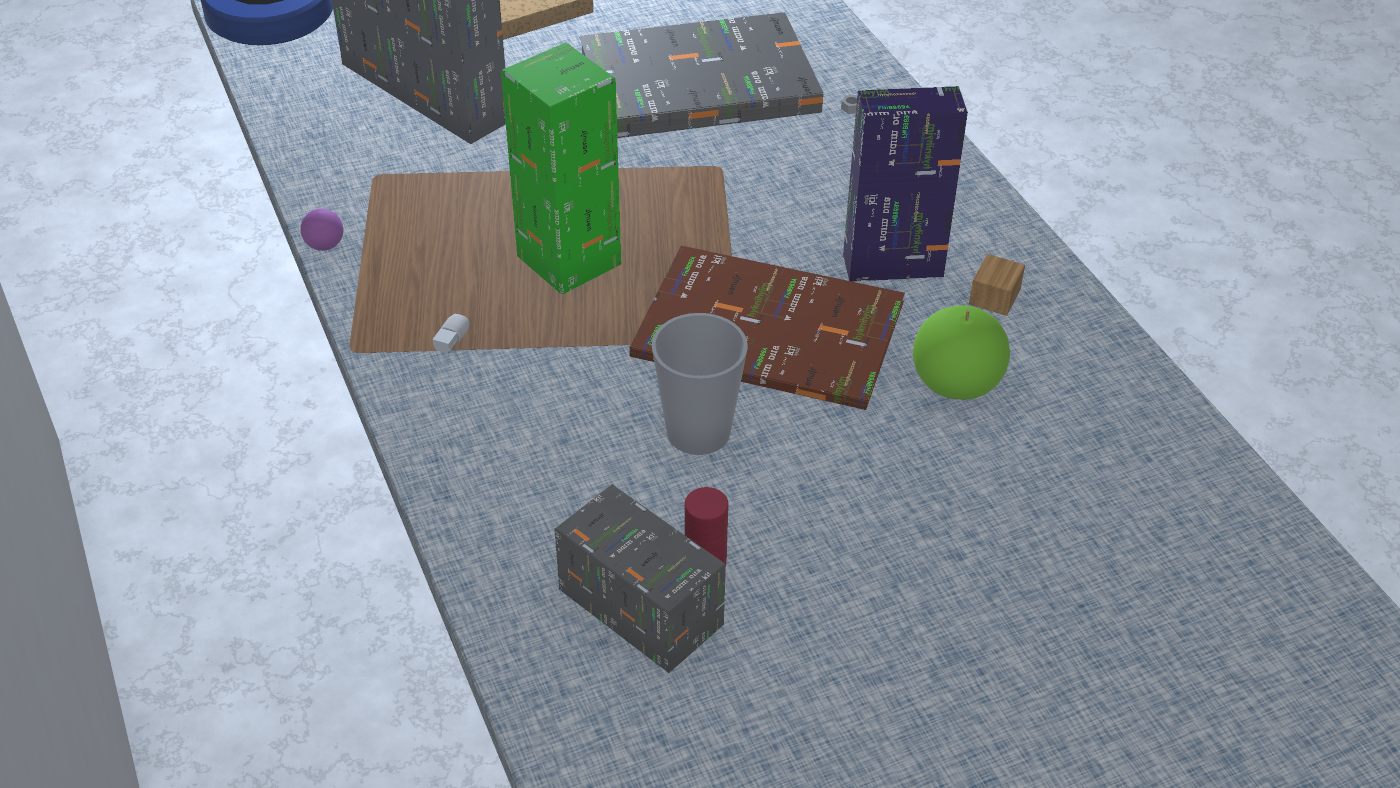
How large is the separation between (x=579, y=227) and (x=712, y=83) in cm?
32.1

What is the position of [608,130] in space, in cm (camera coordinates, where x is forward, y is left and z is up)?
(147.9, 8.0, 23.1)

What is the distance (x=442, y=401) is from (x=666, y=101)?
0.46 m

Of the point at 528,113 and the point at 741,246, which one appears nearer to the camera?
the point at 528,113

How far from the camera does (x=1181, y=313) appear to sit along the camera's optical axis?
2.49 meters

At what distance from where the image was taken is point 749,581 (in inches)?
52.18

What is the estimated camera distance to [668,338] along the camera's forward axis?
1395mm

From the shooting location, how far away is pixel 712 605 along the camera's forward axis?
1.26 meters

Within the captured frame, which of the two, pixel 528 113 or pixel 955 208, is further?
pixel 955 208

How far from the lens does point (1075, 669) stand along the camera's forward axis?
1268 mm

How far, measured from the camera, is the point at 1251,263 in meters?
2.58

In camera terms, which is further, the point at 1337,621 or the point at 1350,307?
the point at 1350,307

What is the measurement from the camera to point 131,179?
8.854ft

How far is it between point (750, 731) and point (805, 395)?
350 millimetres

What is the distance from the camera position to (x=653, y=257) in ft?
5.26

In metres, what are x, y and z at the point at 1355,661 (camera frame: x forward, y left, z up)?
(1.276, -0.495, -0.202)

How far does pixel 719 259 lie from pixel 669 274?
0.05 meters
